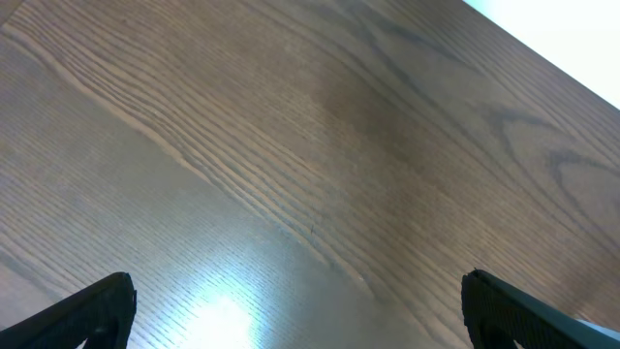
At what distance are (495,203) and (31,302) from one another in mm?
520

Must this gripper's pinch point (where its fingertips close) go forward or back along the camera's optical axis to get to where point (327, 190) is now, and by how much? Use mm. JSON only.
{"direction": "forward", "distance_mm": 259}

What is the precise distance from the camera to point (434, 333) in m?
0.347

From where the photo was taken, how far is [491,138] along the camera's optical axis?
369 millimetres

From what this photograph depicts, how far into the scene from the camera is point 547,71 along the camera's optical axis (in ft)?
1.247

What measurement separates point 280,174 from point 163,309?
191 millimetres

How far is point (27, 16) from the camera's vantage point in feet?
1.161

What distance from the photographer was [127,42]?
0.357 meters

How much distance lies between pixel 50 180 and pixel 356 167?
33.6 centimetres

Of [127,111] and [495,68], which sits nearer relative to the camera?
[127,111]

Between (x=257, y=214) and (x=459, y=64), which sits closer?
(x=257, y=214)

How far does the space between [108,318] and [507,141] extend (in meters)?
0.413

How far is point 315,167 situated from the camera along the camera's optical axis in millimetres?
356

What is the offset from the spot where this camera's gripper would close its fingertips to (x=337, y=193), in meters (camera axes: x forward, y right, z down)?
(0.259, 0.029, -0.013)

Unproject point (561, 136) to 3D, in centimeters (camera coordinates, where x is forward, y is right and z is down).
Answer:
(37.4, 29.9, -4.7)

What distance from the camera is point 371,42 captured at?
1.220 feet

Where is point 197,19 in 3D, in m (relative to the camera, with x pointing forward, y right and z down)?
(0.364, -0.134, -0.181)

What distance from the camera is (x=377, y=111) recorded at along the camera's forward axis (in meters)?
0.365

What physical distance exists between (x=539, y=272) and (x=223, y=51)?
1.458 feet

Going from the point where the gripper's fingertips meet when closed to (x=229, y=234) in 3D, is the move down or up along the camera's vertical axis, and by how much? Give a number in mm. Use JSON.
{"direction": "down", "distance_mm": 31}

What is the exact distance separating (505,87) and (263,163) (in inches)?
11.87

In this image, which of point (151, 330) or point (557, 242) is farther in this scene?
point (557, 242)

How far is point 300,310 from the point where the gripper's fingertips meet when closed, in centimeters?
27.2

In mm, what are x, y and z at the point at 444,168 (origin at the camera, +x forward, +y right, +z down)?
(363, 153, -8)

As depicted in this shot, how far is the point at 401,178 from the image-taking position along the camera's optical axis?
36.0cm
